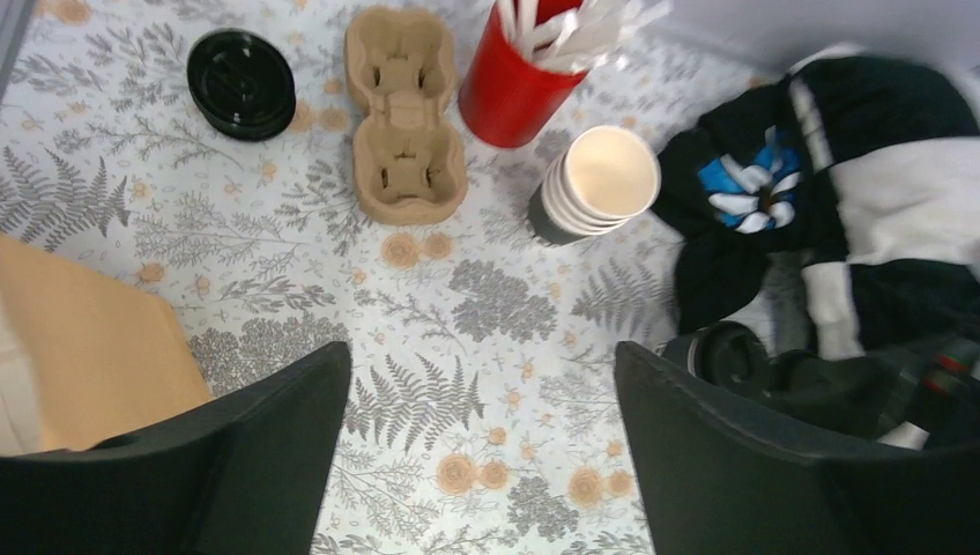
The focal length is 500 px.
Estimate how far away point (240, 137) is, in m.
0.487
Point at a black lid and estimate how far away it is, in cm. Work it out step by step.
Location: (239, 75)
Endpoints: (192, 95), (292, 75)
Apparent size = √((292 - 192)² + (95 - 75)²) = 102 px
True size ≈ 8.9 cm
Depth = focal length × true size / apparent size = 500 × 8.9 / 102 = 43.6 cm
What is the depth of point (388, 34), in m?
0.502
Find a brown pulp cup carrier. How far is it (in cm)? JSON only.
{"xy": [409, 164], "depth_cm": 51.3}
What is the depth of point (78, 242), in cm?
44.8
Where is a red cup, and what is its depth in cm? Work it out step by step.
Location: (512, 93)
Endpoints: (472, 62), (551, 117)
Apparent size = √((551 - 472)² + (117 - 62)²) = 96 px
True size ≈ 9.9 cm
Depth = focal length × true size / apparent size = 500 × 9.9 / 96 = 51.6 cm
